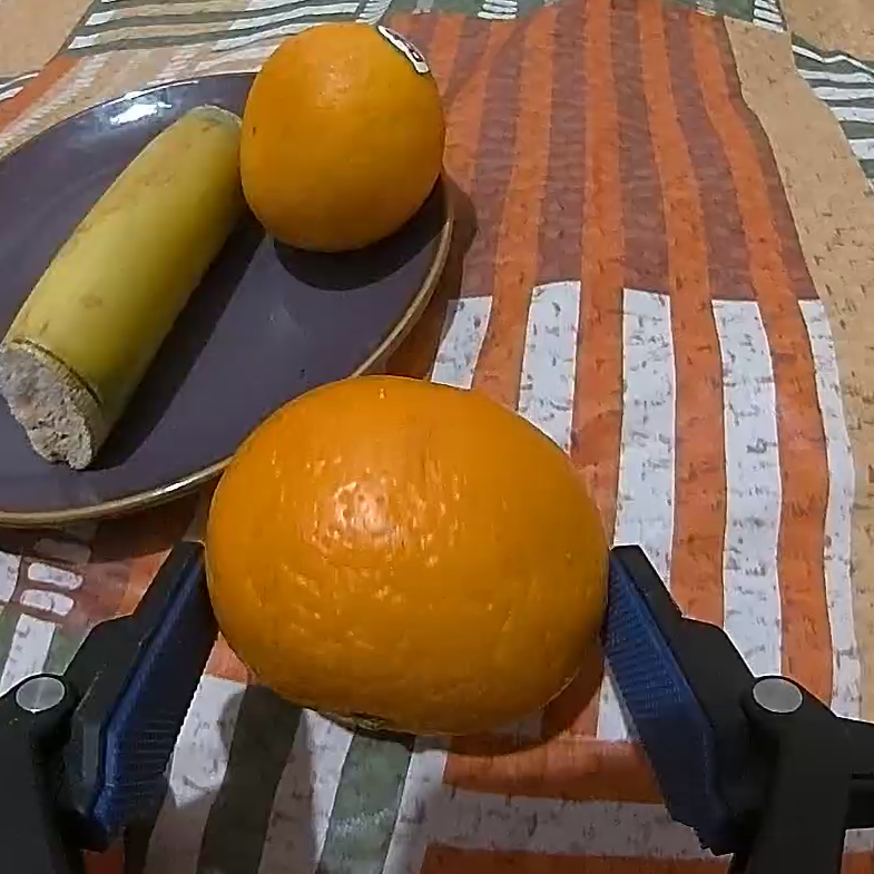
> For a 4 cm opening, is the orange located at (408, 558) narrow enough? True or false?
False.
